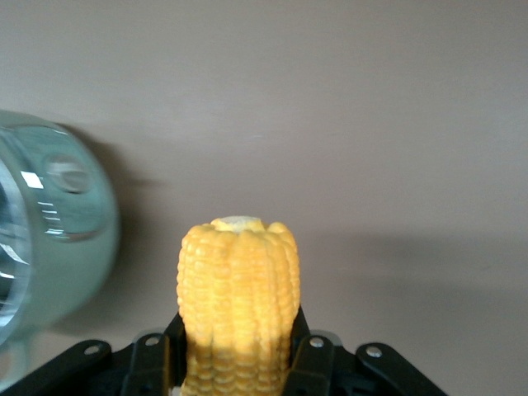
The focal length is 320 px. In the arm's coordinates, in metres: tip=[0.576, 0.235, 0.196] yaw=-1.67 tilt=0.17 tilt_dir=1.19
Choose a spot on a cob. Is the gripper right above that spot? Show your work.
Cob: pixel (238, 301)
Where the gripper would land: (245, 315)
Error right in the image: about 0.008 m (measured in the arm's xy plane; from this camera angle, the point appears left of the landing spot)
Error up in the image: about 0.026 m
Image right, in the arm's axes = (cos(yaw), sin(yaw)) = (cos(-1.67), sin(-1.67)) = (-0.099, -0.995)
Image up, in the arm's axes = (-sin(yaw), cos(yaw)) = (0.995, -0.099)
Move = error right * image right + error up * image up = 0.008 * (-0.099, -0.995) + 0.026 * (0.995, -0.099) = (0.025, -0.011) m
Goal = tip + move = (0.576, 0.235) + (0.025, -0.011) = (0.601, 0.224) m
Distance to move = sqrt(0.025^2 + (-0.011)^2) = 0.027 m
Lined up (within 0.02 m)? 0.027 >= 0.02, so no
